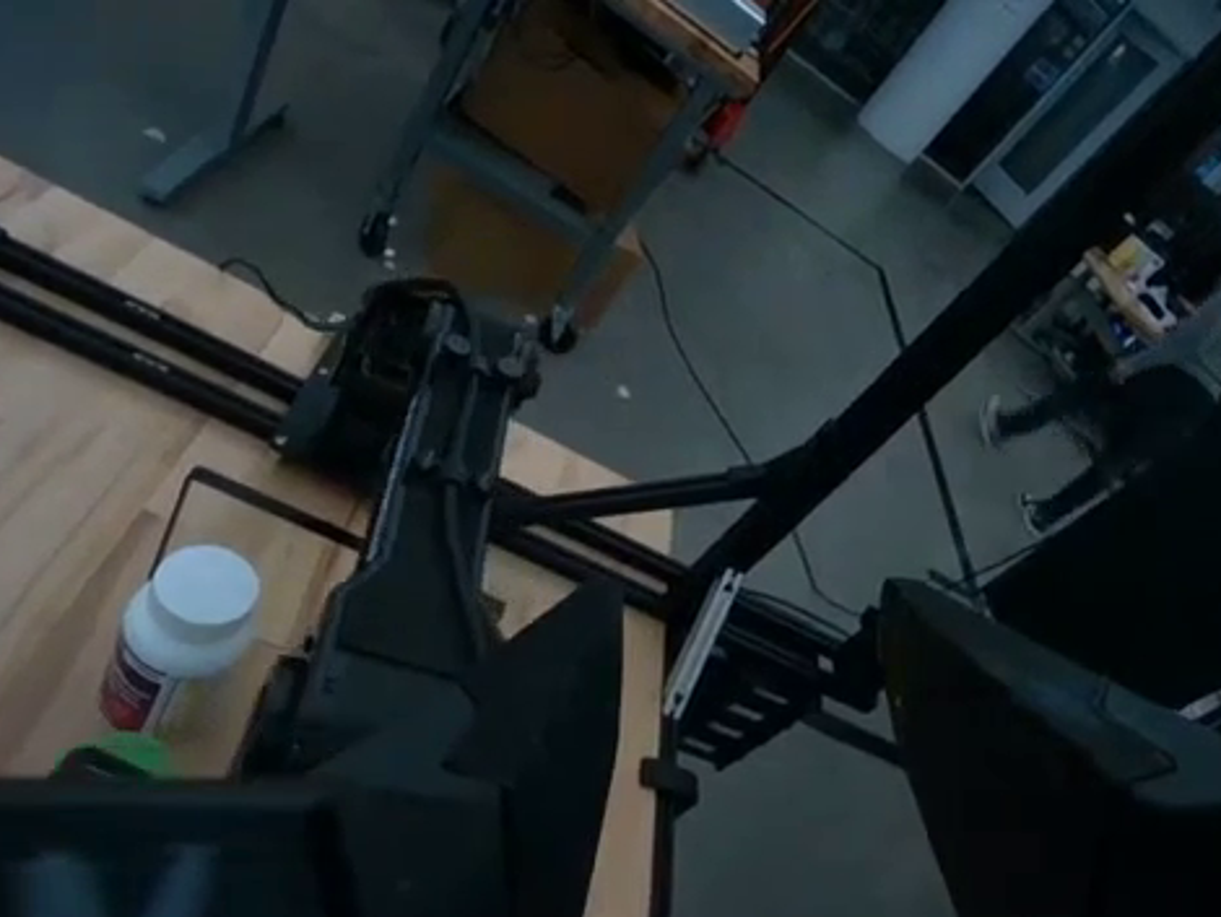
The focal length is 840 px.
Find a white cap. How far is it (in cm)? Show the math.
Position in the image: (206, 585)
Edges: (203, 546), (203, 640)
Apparent size = 640 - 546 = 94 px
True size ~ 5.2 cm
Depth = focal length * true size / apparent size = 840 * 5.2 / 94 = 46.5 cm
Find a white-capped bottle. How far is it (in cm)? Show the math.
Position in the image: (185, 640)
Edges: (131, 602), (216, 674)
Apparent size = sqrt((216 - 131)**2 + (674 - 602)**2) = 111 px
True size ~ 5.9 cm
Depth = focal length * true size / apparent size = 840 * 5.9 / 111 = 44.6 cm
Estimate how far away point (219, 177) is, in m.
2.328
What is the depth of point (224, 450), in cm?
72.2
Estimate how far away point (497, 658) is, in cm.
8.0
